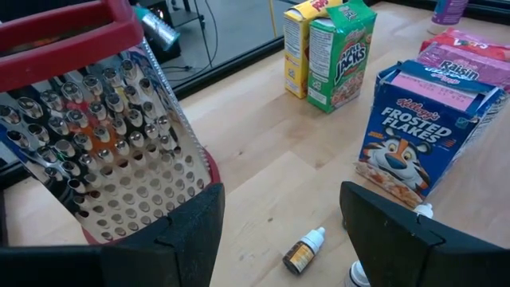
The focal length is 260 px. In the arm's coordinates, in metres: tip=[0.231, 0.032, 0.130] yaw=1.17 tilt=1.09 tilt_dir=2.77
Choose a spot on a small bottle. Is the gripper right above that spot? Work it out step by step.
Small bottle: at (300, 255)
Where the gripper would land: (281, 285)
Error right in the image ~ 0.017 m
Error up in the image ~ 0.019 m
Image right, in the arm's axes = (cos(yaw), sin(yaw)) = (cos(1.17), sin(1.17)) = (0.390, 0.921)
Image up, in the arm's axes = (-sin(yaw), cos(yaw)) = (-0.921, 0.390)
Move = error right * image right + error up * image up = 0.017 * (0.390, 0.921) + 0.019 * (-0.921, 0.390) = (-0.011, 0.023) m
Target = tip + move = (0.231, 0.032) + (-0.011, 0.023) = (0.220, 0.055) m
Distance to move = sqrt((-0.011)**2 + 0.023**2) = 0.025 m
Lined up (within 0.02 m)? 0.025 >= 0.02, so no
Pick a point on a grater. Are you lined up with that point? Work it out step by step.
Grater: at (94, 123)
Where the gripper would land: (281, 285)
Error right in the image ~ -0.124 m
Error up in the image ~ 0.073 m
Image right, in the arm's axes = (cos(yaw), sin(yaw)) = (cos(1.17), sin(1.17)) = (0.390, 0.921)
Image up, in the arm's axes = (-sin(yaw), cos(yaw)) = (-0.921, 0.390)
Move = error right * image right + error up * image up = -0.124 * (0.390, 0.921) + 0.073 * (-0.921, 0.390) = (-0.116, -0.086) m
Target = tip + move = (0.231, 0.032) + (-0.116, -0.086) = (0.115, -0.054) m
Distance to move = sqrt((-0.116)**2 + (-0.086)**2) = 0.144 m
Lined up (within 0.02 m)? 0.144 >= 0.02, so no
